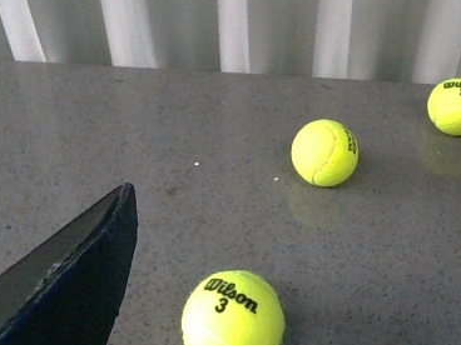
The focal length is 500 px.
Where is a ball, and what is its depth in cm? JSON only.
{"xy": [232, 321], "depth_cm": 31.1}
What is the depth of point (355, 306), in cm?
39.3
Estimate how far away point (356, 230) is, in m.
0.47
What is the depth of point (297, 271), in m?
0.42
